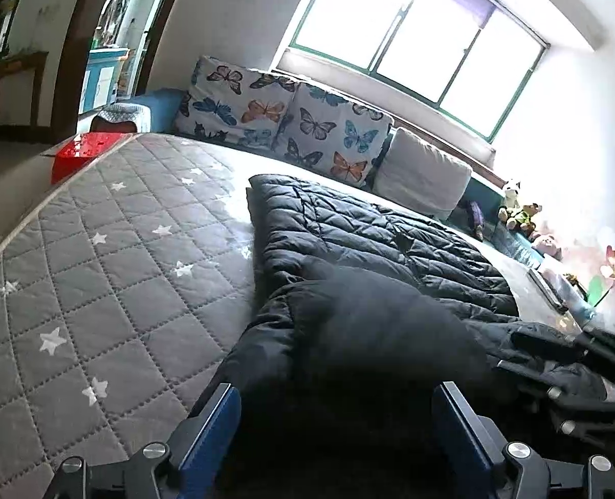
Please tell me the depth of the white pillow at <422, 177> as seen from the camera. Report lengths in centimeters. about 189.9 cm
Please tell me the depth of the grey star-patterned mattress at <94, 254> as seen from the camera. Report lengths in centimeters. about 27.3 cm
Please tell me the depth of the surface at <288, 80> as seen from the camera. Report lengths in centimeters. about 166.7 cm
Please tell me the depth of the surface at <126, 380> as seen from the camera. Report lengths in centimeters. about 18.8 cm
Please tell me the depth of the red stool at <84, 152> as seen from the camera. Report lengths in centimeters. about 86.3 cm
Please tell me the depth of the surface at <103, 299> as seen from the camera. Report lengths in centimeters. about 23.6 cm
